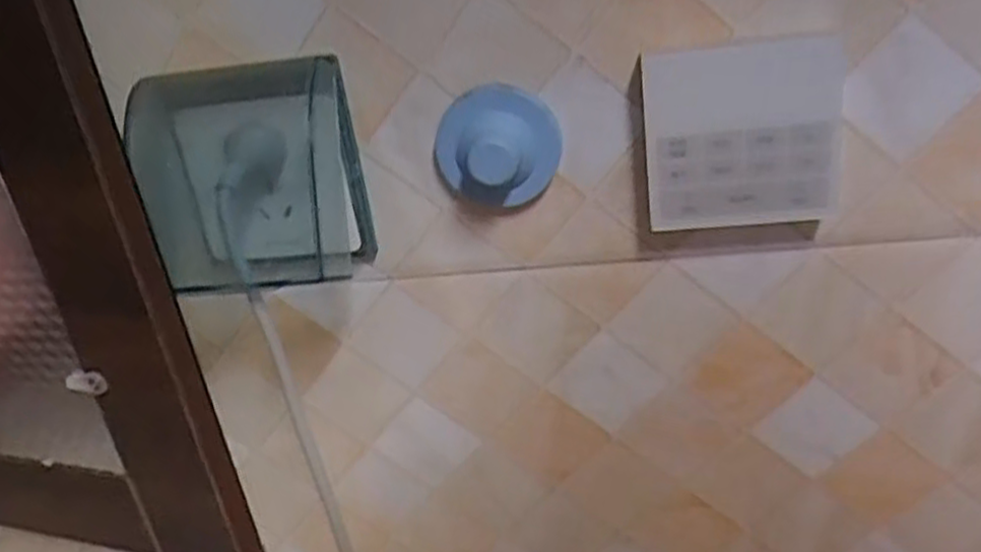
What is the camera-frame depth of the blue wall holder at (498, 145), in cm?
39.3
